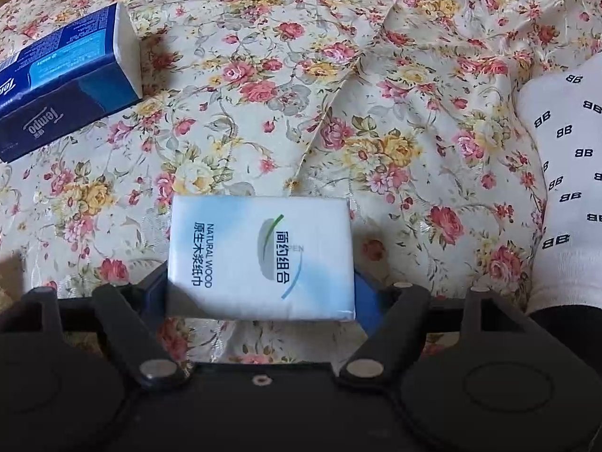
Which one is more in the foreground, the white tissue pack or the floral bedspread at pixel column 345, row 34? the white tissue pack
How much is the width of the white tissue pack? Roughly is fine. roughly 4 cm
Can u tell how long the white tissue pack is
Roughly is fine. roughly 6 cm
